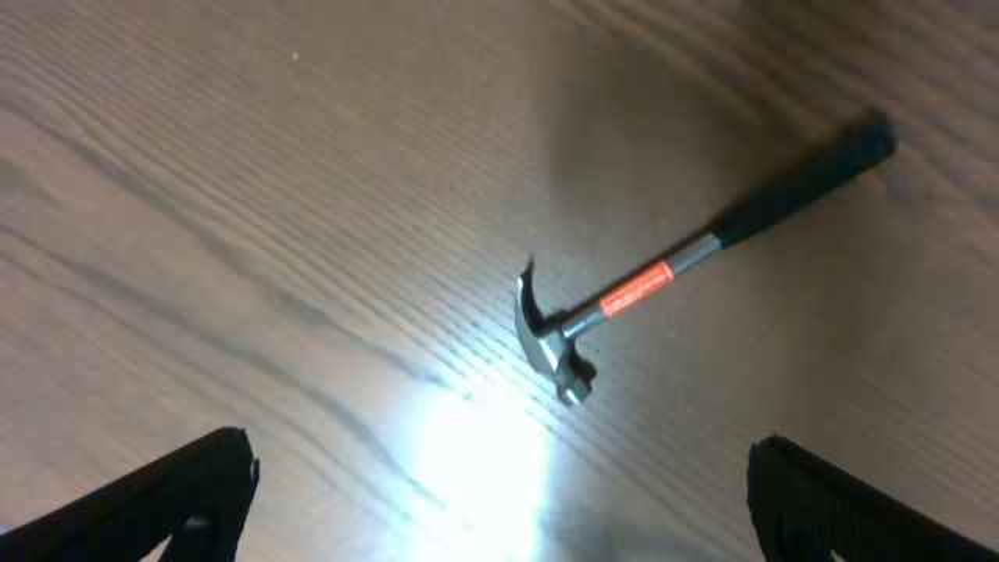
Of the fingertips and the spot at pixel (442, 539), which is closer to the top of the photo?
The fingertips are nearer the top of the photo than the spot at pixel (442, 539).
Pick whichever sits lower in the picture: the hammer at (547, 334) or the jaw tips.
The jaw tips are lower in the picture.
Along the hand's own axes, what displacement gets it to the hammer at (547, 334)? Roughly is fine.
It's 0.02 metres to the right, 0.06 metres down and 0.14 metres forward.
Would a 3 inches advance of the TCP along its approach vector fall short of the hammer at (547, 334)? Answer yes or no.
Yes.
